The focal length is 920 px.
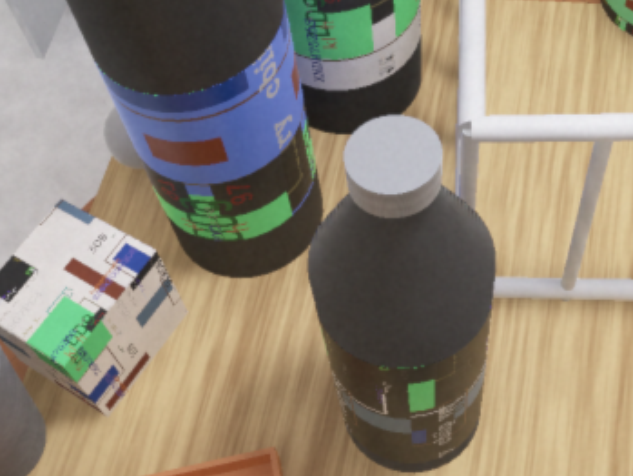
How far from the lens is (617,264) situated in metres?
0.490

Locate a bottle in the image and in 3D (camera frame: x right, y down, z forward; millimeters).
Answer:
[403, 298], at (29, 21, 310)

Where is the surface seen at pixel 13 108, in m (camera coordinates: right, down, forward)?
(-0.502, -0.215, 1.508)

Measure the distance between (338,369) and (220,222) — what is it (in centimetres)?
12.4

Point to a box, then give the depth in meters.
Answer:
(82,306), 0.435 meters

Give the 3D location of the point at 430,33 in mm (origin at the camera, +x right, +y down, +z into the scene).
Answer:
(72, -128, 591)

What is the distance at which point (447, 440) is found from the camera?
414mm

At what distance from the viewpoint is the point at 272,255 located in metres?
0.499

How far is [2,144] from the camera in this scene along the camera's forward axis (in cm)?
146.9

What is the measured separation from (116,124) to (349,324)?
0.857ft

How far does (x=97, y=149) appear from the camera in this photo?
1.439 meters

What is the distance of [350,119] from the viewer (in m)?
0.545

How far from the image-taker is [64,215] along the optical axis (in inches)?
18.32

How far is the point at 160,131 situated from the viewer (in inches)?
15.98

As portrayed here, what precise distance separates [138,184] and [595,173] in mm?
280
